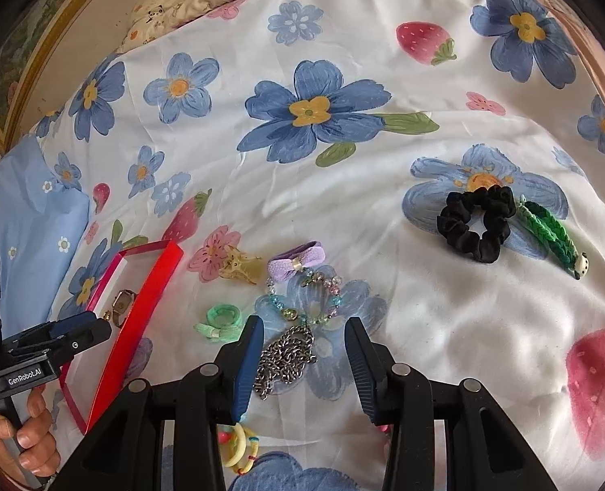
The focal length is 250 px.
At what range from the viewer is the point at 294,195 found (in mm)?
278

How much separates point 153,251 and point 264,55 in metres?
0.420

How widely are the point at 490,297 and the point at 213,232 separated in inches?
11.94

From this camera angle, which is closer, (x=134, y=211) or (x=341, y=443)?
(x=341, y=443)

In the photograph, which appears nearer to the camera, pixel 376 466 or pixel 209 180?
pixel 376 466

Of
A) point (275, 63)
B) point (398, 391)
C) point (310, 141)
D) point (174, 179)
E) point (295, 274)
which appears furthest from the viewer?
point (174, 179)

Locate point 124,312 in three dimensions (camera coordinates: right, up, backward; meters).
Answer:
(-0.265, -0.096, -0.292)

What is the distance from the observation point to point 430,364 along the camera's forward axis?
12.6 centimetres

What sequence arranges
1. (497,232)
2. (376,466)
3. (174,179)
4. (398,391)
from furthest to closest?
(174,179)
(497,232)
(376,466)
(398,391)

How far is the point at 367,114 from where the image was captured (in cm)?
34.7

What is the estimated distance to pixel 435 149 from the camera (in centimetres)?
25.4

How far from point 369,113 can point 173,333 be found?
0.406 metres

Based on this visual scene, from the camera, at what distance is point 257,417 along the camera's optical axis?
13.9cm

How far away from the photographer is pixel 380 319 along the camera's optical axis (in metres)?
0.160

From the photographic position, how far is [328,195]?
0.258m

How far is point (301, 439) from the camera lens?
12.0 centimetres

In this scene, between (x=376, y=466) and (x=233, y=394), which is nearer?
(x=233, y=394)

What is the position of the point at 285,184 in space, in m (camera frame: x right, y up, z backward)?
(-0.021, 0.074, -0.297)

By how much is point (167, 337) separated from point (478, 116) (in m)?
0.508

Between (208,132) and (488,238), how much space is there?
0.522 m

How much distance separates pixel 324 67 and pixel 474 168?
347 millimetres

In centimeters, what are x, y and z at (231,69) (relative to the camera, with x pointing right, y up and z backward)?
(-14.2, 36.0, -39.8)

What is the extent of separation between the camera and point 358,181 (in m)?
0.259
